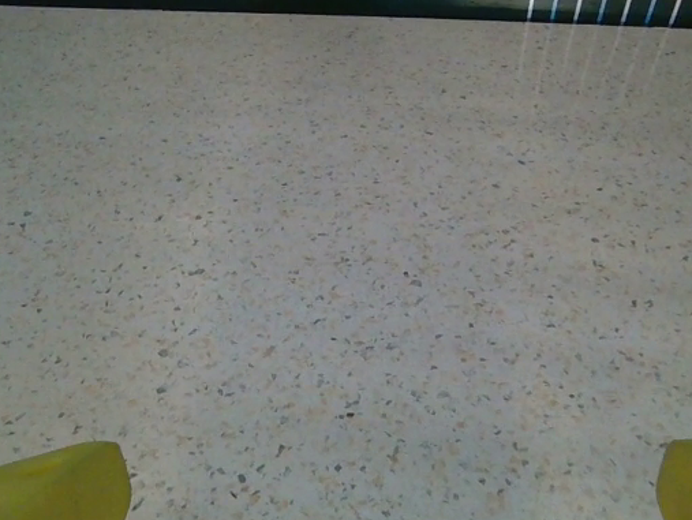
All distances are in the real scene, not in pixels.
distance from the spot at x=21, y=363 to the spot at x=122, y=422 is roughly 0.057 meters
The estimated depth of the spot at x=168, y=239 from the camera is 0.270 meters.
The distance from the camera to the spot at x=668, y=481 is 0.087 meters.
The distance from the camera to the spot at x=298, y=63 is 0.390 meters.
